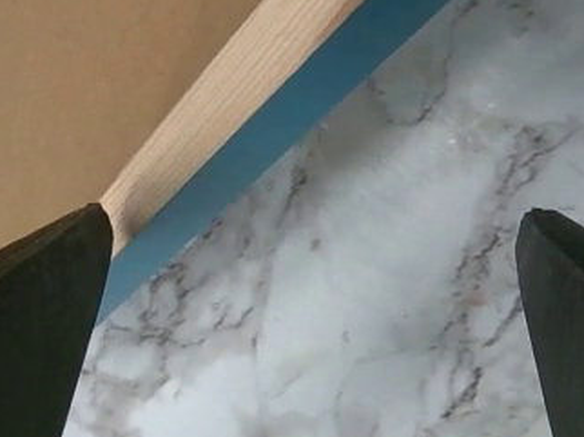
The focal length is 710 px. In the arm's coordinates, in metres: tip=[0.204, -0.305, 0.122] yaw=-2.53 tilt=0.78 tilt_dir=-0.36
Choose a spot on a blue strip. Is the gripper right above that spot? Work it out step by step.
Blue strip: at (280, 122)
Spot straight below the gripper: (481, 125)
Error right in the image ≈ 0.002 m
Error up in the image ≈ 0.025 m
Image right, in the arm's axes = (cos(yaw), sin(yaw)) = (cos(-2.53), sin(-2.53)) = (-0.819, -0.574)
Image up, in the arm's axes = (-sin(yaw), cos(yaw)) = (0.574, -0.819)
Move = error right · image right + error up · image up = 0.002 · (-0.819, -0.574) + 0.025 · (0.574, -0.819) = (0.013, -0.022) m
New position = tip + move = (0.204, -0.305) + (0.013, -0.022) = (0.217, -0.327) m
Distance to move = √(0.013² + (-0.022)²) = 0.026 m
Lined up (within 0.02 m)? 0.026 ≥ 0.02, so no
